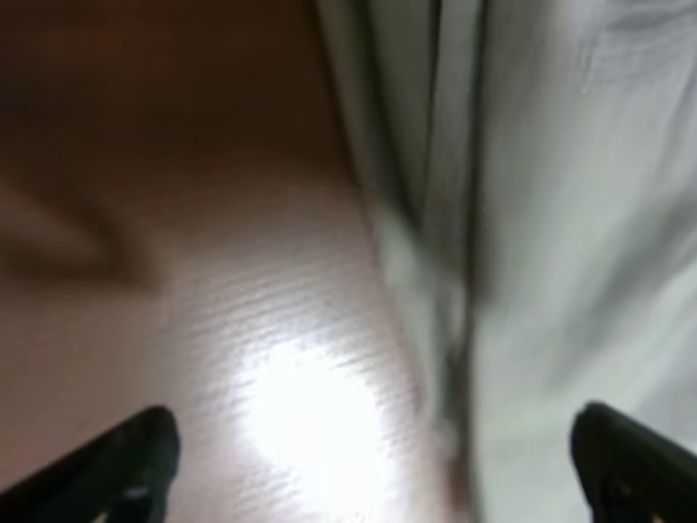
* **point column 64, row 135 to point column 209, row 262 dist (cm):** 4.4
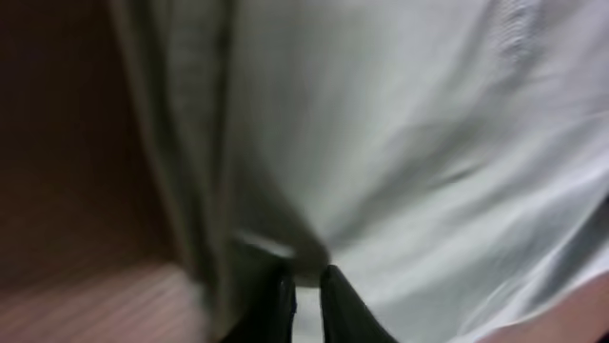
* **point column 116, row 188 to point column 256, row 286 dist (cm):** 5.6
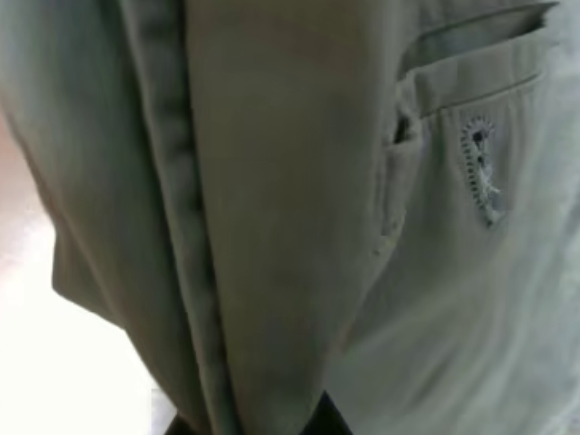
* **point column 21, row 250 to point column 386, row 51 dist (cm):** 13.1
